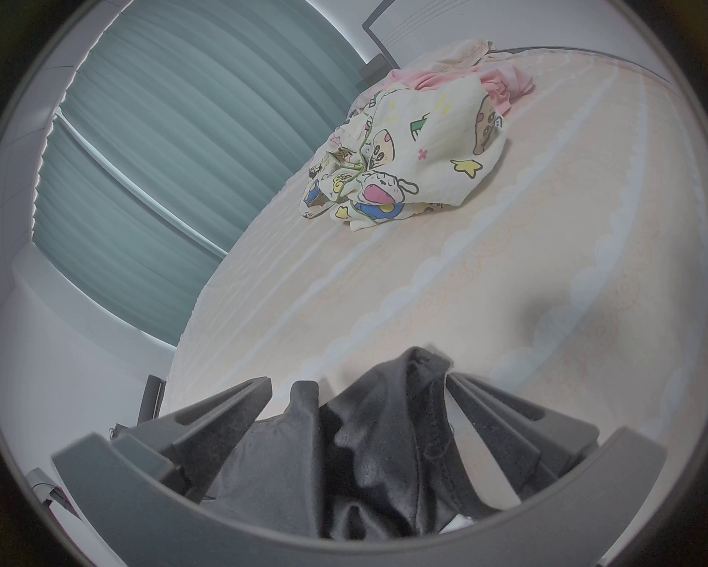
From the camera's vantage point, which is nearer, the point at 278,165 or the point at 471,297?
the point at 471,297

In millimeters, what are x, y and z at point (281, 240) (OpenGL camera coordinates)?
(-151, 89, -381)

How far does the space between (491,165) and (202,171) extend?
5.389 ft

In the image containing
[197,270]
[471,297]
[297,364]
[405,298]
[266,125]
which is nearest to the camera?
[471,297]

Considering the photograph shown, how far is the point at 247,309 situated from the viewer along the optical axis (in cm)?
30.8

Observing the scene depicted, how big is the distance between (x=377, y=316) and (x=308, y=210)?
0.780 feet

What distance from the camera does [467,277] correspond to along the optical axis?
0.347 ft

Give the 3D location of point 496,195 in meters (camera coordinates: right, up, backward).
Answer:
(0.109, 0.067, -0.117)

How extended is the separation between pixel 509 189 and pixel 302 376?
222 millimetres

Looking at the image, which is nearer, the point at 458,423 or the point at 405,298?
the point at 458,423

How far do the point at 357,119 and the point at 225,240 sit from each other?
1.555m

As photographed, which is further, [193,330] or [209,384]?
[193,330]

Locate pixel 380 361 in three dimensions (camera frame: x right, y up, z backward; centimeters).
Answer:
(1.7, -4.9, -11.4)

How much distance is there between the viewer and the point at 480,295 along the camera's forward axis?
0.314 ft

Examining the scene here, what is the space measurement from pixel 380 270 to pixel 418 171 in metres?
0.081

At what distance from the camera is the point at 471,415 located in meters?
0.063

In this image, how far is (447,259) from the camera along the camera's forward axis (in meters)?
0.120

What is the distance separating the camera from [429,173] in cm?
12.0

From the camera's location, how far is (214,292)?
70.2cm

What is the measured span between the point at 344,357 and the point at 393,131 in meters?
0.206

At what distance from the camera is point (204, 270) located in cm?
142.5

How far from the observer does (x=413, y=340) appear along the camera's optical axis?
108 mm

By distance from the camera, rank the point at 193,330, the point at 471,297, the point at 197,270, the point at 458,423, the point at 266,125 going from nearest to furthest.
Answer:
the point at 458,423, the point at 471,297, the point at 193,330, the point at 266,125, the point at 197,270
